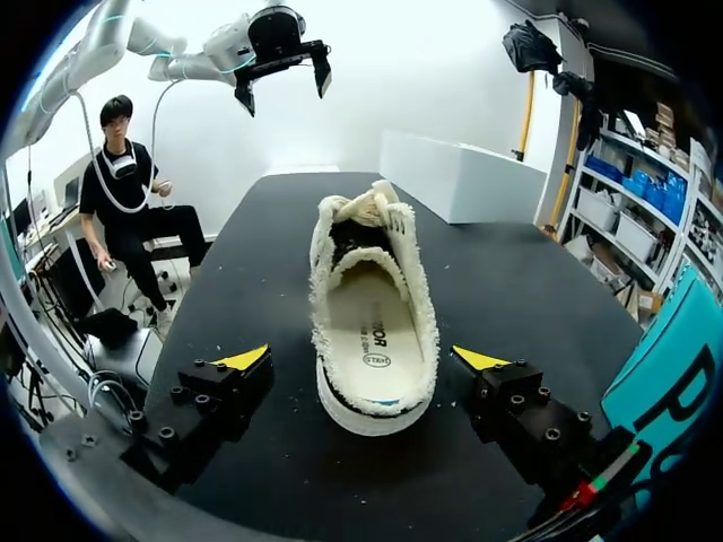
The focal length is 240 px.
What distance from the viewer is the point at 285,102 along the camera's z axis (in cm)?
118.0

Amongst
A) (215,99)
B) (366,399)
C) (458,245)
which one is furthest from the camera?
(215,99)

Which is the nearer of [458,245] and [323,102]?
[458,245]

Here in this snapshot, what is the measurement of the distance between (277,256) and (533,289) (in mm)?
337

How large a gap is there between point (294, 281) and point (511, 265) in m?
0.297

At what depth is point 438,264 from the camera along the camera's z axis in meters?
0.292

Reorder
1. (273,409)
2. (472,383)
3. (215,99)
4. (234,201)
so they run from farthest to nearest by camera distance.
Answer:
(234,201), (215,99), (273,409), (472,383)

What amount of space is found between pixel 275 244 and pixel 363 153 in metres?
1.361

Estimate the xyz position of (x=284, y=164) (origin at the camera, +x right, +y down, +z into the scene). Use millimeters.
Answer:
(-523, -690, 1424)

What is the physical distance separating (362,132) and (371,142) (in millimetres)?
92

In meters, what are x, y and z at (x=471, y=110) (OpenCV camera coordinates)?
(0.774, -1.125, 1.297)

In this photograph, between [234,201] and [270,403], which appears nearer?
[270,403]

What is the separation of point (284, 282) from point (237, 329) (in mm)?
75

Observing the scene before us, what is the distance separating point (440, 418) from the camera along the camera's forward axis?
133mm

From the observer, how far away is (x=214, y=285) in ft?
0.751

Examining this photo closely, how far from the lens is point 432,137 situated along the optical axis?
1418mm

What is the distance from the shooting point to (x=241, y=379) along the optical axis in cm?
7.0

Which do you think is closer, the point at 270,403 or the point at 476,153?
the point at 270,403

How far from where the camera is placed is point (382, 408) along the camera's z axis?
10.2cm

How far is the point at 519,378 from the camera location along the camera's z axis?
6.3 centimetres

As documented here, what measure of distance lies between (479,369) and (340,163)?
1.593 meters

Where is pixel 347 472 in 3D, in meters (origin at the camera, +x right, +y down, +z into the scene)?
(-0.009, 0.119, 0.101)

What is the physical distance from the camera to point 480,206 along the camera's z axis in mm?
408
